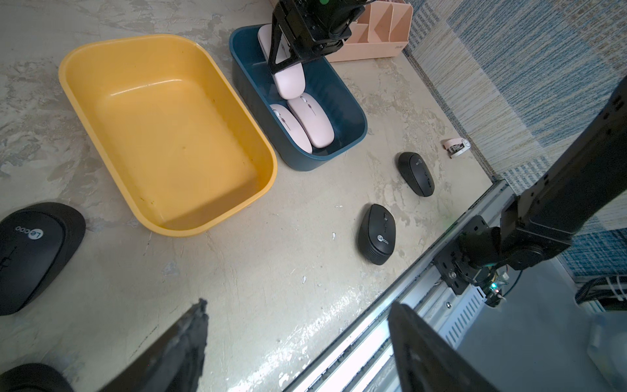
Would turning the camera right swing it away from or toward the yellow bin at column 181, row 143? Away from.
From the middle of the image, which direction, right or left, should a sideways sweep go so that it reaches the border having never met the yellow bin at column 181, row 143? Right.
